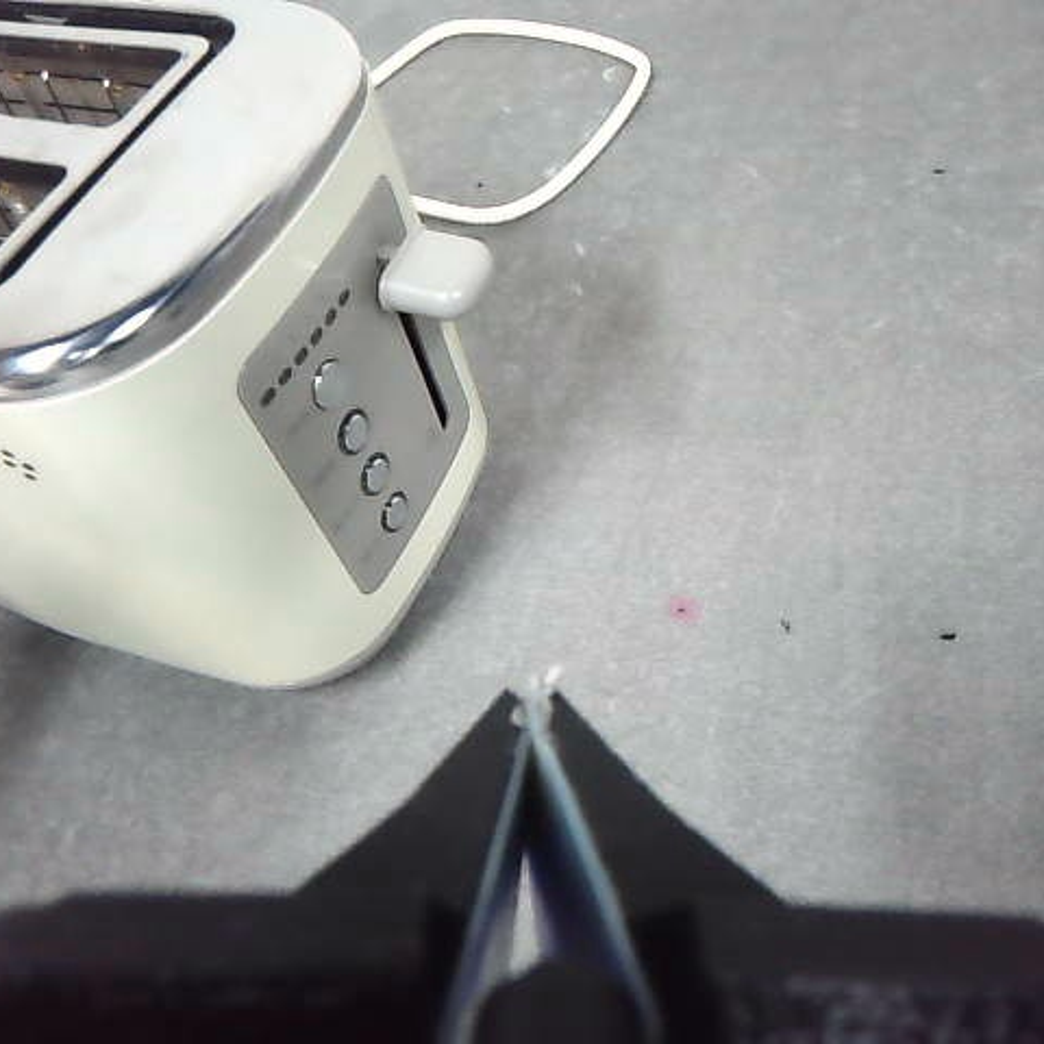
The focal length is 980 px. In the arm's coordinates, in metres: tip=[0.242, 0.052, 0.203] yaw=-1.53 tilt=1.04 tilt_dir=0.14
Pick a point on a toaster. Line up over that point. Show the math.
Toaster: pixel (162, 407)
Where the gripper would land: (650, 1014)
Offset right in the picture ≈ -0.097 m
Offset up in the picture ≈ 0.102 m
Picture right, in the arm's axes = (cos(yaw), sin(yaw)) = (cos(-1.53), sin(-1.53)) = (0.041, -0.999)
Picture up, in the arm's axes = (-sin(yaw), cos(yaw)) = (0.999, 0.041)
Move = offset right × picture right + offset up × picture up = -0.097 × (0.041, -0.999) + 0.102 × (0.999, 0.041) = (0.098, 0.101) m
Goal = tip + move = (0.242, 0.052) + (0.098, 0.101) = (0.340, 0.153) m
Length of the move = √(0.098² + 0.101²) = 0.141 m
Lined up before the move (within 0.02 m)? 0.141 ≥ 0.02, so no
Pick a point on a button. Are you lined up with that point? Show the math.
Button: pixel (353, 433)
Where the gripper would land: (650, 1014)
Offset right in the picture ≈ -0.071 m
Offset up in the picture ≈ 0.137 m
Picture right, in the arm's axes = (cos(yaw), sin(yaw)) = (cos(-1.53), sin(-1.53)) = (0.041, -0.999)
Picture up, in the arm's axes = (-sin(yaw), cos(yaw)) = (0.999, 0.041)
Move = offset right × picture right + offset up × picture up = -0.071 × (0.041, -0.999) + 0.137 × (0.999, 0.041) = (0.134, 0.077) m
Goal = tip + move = (0.242, 0.052) + (0.134, 0.077) = (0.376, 0.129) m
Length of the move = √(0.134² + 0.077²) = 0.155 m
Lined up (within 0.02 m)? 0.155 ≥ 0.02, so no
